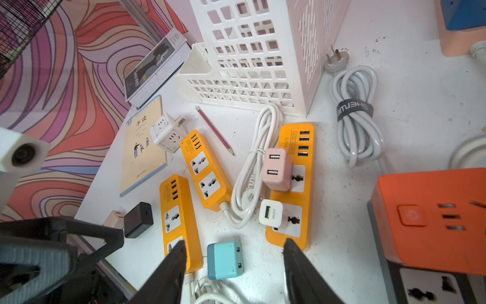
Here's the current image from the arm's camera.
- how far should the hand go to the side and up or down to be in front of the teal plug
A: left: 1in / down: 5in B: left: 1in / up: 5in
- A
- So how far away from us is the teal plug in this picture?
A: 5in B: 3in C: 9in
- C
